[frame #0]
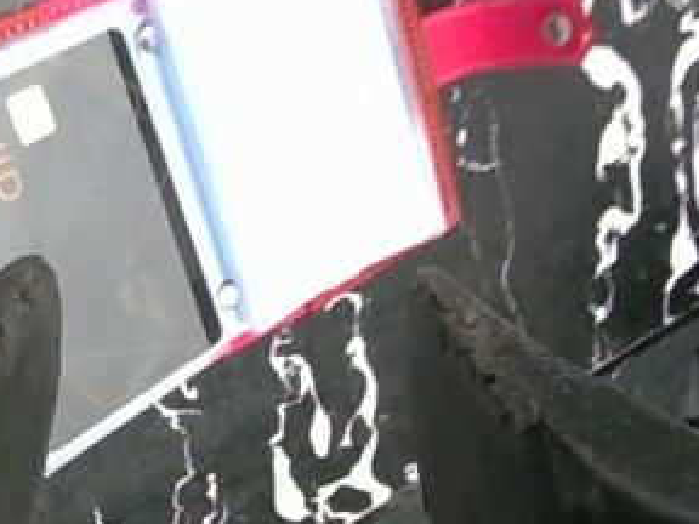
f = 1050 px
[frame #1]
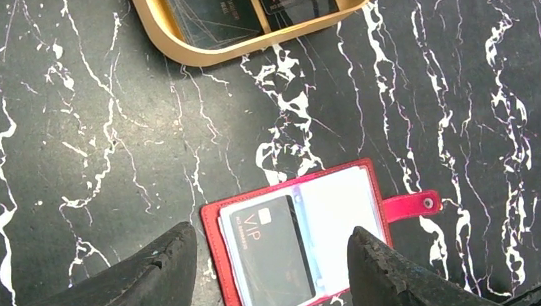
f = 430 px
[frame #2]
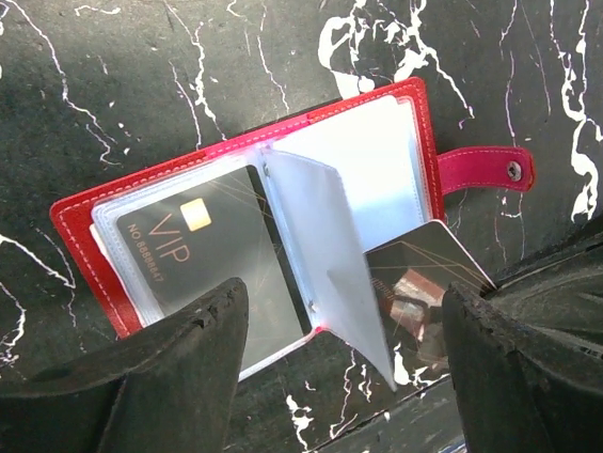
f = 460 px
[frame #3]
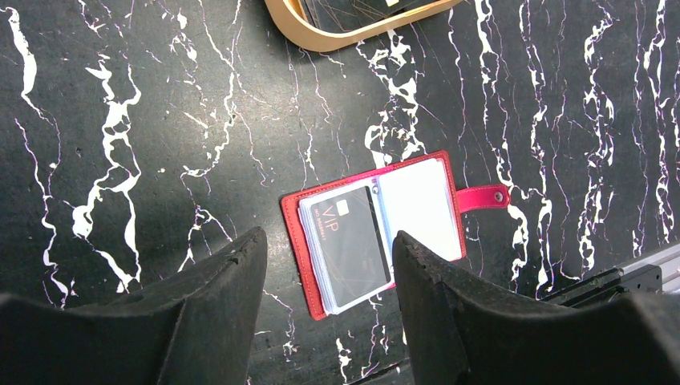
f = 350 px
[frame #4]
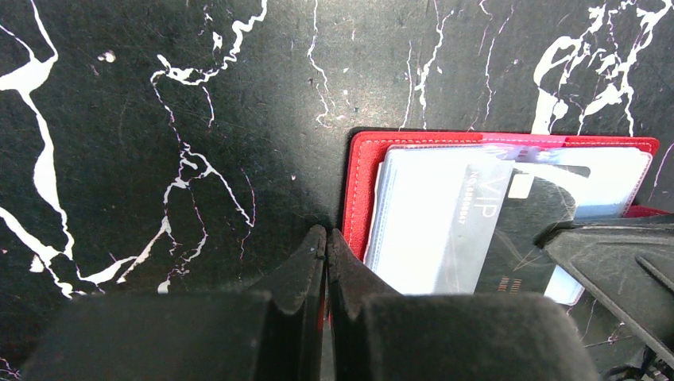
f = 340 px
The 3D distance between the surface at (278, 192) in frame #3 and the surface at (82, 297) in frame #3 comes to 5.8 inches.
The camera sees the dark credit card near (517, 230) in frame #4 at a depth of 6.0 inches.
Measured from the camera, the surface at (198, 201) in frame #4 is 5.1 inches away.
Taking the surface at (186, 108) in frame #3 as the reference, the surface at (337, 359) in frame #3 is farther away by 2.2 inches.
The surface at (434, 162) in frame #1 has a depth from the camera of 16.5 inches.
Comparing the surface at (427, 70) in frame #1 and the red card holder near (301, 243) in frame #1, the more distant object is the surface at (427, 70) in frame #1.
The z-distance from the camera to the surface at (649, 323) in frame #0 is 15.7 inches.
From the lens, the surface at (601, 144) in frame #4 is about 6.4 inches away.
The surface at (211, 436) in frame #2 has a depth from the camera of 4.4 inches.
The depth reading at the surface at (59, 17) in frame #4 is 3.7 inches.
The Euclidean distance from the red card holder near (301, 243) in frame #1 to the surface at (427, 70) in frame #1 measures 8.6 inches.
